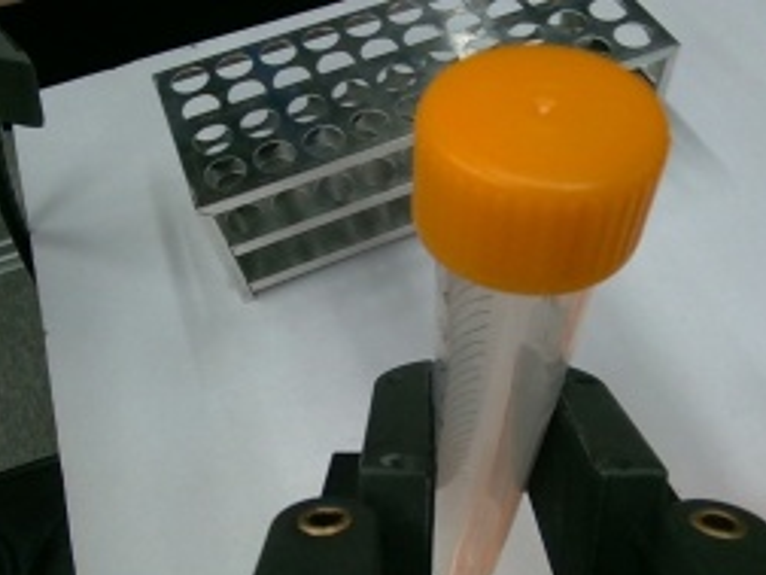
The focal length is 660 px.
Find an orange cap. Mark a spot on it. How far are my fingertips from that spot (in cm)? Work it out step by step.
Where the fingertips would meet: pixel (468, 403), depth ≈ 11.2 cm
Orange cap: pixel (539, 144), depth ≈ 4.6 cm
Ahead = object depth − fingertip depth = 4.6 − 11.2 = -6.6 cm
Right of the fingertips ≈ 0.0 cm
Down from the fingertips ≈ -2.2 cm
Straight-line distance = √(ahead² + right² + down²) = √((-6.6)² + 0.0² + (-2.2)²) = 7.0 cm
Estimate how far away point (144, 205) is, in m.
0.39
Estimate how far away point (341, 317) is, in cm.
34.3
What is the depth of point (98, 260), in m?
0.37
